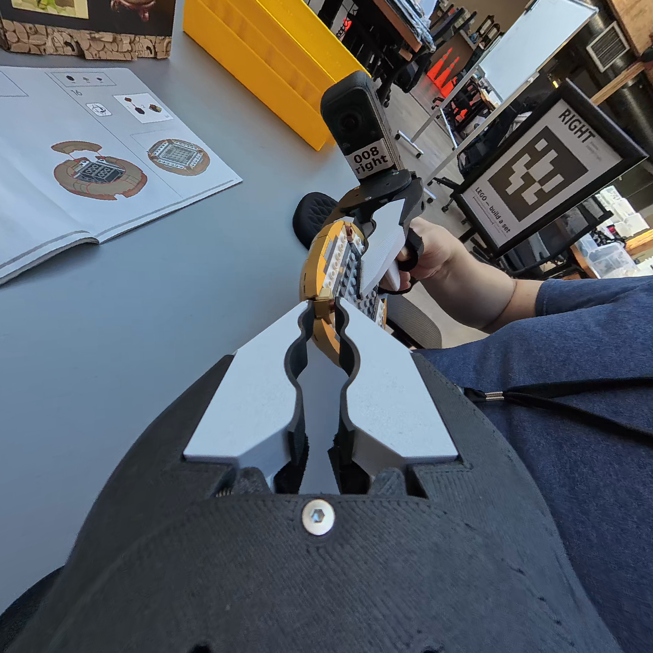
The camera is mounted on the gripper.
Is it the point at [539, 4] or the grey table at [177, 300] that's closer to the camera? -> The grey table at [177, 300] is closer to the camera.
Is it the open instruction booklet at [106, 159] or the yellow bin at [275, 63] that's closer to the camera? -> The open instruction booklet is closer to the camera.
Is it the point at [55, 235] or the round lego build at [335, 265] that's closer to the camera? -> The round lego build at [335, 265] is closer to the camera.
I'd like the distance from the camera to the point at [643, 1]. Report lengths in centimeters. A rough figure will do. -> I'd say 445cm.
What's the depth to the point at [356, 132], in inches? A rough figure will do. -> Roughly 9in from the viewpoint.
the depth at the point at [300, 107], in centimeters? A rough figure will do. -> 46cm, roughly.
